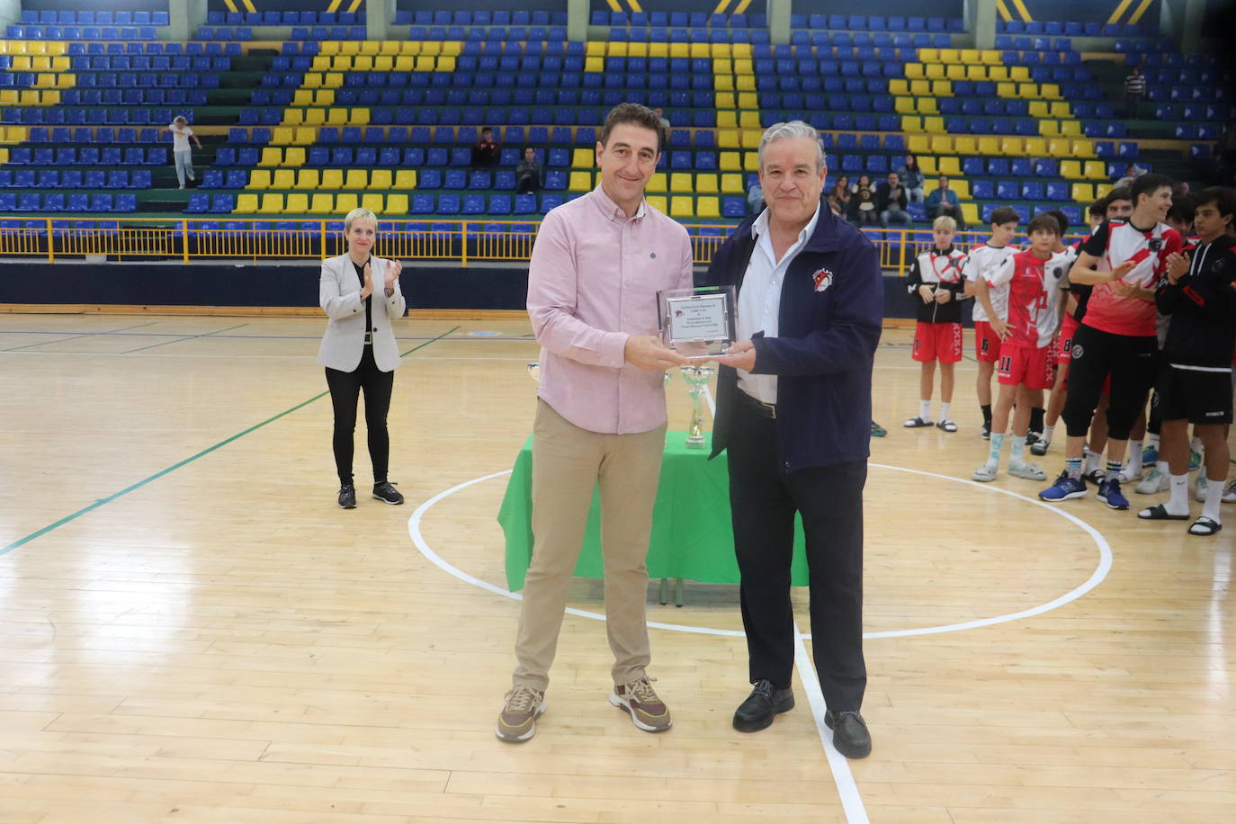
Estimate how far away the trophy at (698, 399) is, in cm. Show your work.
Opposite edges: (697, 366), (697, 448)
Real size ≈ 34.0 cm
Size in pixels = 448 - 366 = 82 px
Focal length ≈ 1010 px
Distance from the camera = focal length * real size / size in pixels = 1010 * 34.0 / 82 = 418.8 cm
